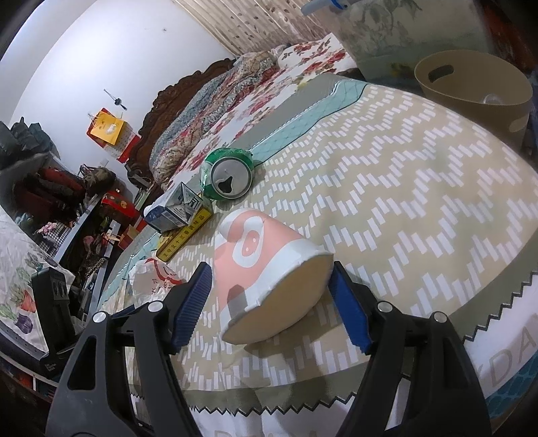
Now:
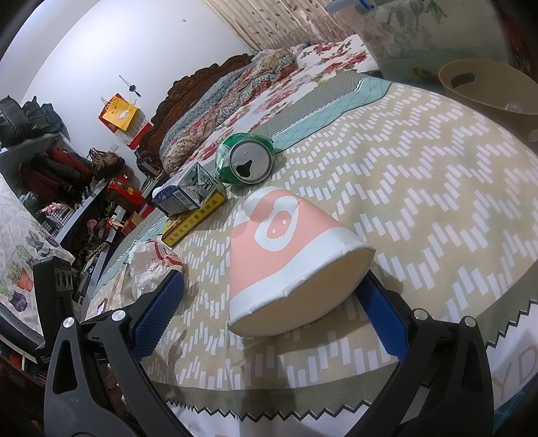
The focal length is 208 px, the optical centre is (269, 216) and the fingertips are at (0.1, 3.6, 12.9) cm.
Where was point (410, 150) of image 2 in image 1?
[380, 156]
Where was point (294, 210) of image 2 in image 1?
[260, 229]
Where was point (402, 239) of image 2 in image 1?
[368, 249]
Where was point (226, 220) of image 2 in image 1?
[212, 235]
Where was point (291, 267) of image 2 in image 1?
[262, 280]
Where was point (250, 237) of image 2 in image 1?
[229, 257]
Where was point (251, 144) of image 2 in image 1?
[230, 160]
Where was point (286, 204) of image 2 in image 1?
[254, 224]
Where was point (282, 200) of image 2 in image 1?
[250, 221]
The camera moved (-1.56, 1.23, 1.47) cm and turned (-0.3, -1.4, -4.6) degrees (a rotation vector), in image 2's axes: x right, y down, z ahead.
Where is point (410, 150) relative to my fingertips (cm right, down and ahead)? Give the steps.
Same point in image 1: (380, 156)
Lens distortion: too large to triangulate
Estimated depth ≈ 14.5 cm
Right of the camera ≈ 12.4 cm
Down from the camera ≈ -5.8 cm
Offset = (right, down, depth) - fingertips = (12.4, -5.8, 14.5) - (0.1, 3.6, 12.9) = (12.3, -9.4, 1.6) cm
Would the fingertips close on that exact spot? no
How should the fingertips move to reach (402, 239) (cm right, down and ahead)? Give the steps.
Same point in image 1: (368, 249)
Lens distortion: too large to triangulate
Estimated depth ≈ 11.0 cm
Right of the camera ≈ 8.3 cm
Down from the camera ≈ 1.5 cm
Offset = (right, down, depth) - fingertips = (8.3, 1.5, 11.0) - (0.1, 3.6, 12.9) = (8.2, -2.1, -1.9) cm
Would the fingertips close on that exact spot? no
